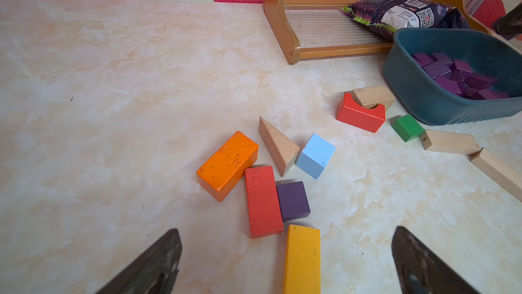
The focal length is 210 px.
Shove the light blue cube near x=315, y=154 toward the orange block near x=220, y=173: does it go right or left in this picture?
Left
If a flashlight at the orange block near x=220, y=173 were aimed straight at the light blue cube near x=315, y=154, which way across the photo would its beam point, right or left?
Right
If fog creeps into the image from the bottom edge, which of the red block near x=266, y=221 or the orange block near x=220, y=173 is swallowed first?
The red block
